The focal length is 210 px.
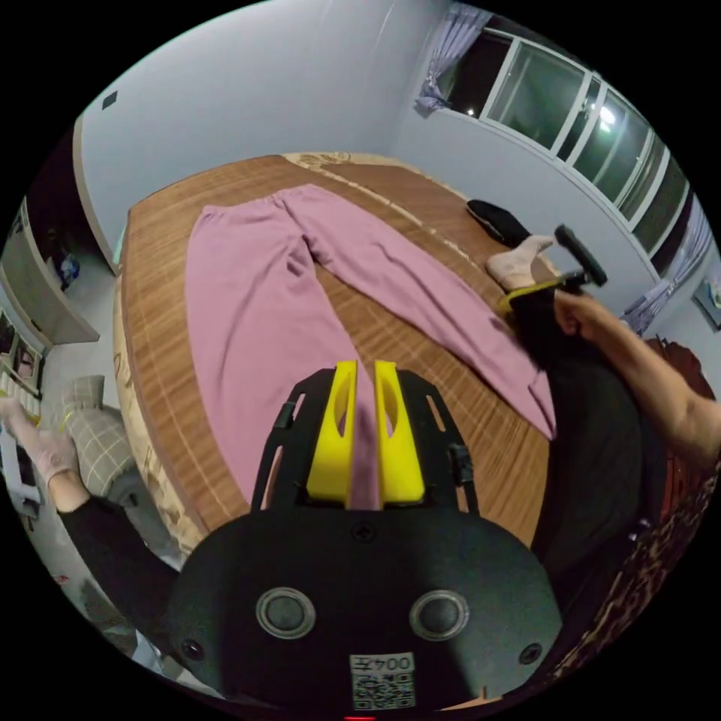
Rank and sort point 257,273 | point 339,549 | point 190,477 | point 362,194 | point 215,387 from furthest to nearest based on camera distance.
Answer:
point 362,194
point 257,273
point 215,387
point 190,477
point 339,549

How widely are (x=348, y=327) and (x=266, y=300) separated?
14.7 cm

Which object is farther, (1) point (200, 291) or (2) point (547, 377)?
(2) point (547, 377)

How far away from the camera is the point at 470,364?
0.37 metres

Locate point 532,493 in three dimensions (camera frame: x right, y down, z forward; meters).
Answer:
(0.319, 0.241, 0.283)

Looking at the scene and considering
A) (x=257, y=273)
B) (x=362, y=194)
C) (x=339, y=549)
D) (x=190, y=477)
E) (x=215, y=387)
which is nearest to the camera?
(x=339, y=549)

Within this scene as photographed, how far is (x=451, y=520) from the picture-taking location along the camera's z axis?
0.05m

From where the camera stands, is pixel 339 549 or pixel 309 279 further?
pixel 309 279

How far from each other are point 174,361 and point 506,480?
1.872 ft

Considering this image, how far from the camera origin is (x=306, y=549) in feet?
0.13

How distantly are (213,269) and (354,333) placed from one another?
31.0 cm

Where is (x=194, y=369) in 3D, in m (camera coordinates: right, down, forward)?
(-0.247, 0.004, 0.248)

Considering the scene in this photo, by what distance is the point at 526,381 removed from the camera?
383mm

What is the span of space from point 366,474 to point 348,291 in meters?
0.31

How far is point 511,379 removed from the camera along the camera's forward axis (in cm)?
37.1

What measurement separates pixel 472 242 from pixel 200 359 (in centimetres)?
84.5

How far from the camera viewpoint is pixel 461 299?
418mm

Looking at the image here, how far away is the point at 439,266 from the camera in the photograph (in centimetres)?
45.3

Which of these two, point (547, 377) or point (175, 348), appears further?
point (547, 377)

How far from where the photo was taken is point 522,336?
17.44 inches

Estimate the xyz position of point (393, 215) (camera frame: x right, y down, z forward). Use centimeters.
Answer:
(8.7, -47.2, 56.2)

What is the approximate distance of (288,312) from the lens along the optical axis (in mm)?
323

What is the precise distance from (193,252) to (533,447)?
0.83 metres
